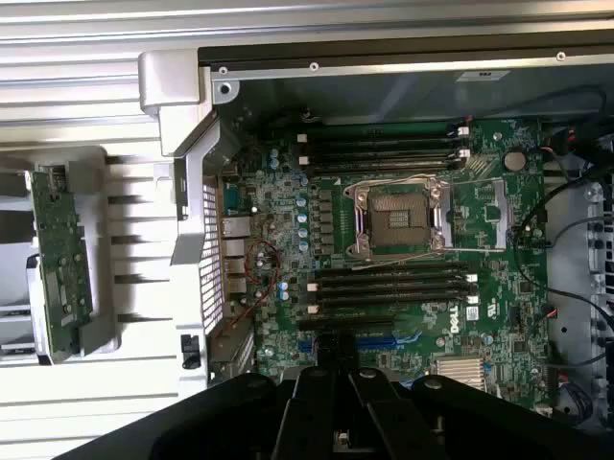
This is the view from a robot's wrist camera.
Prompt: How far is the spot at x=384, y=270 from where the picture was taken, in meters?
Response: about 0.357m

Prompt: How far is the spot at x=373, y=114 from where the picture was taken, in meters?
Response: about 0.321m

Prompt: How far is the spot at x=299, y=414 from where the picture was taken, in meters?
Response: about 0.084m

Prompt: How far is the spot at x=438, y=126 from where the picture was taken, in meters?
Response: about 0.353m

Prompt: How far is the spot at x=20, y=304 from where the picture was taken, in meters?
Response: about 0.367m

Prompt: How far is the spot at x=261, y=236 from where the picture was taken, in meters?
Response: about 0.358m

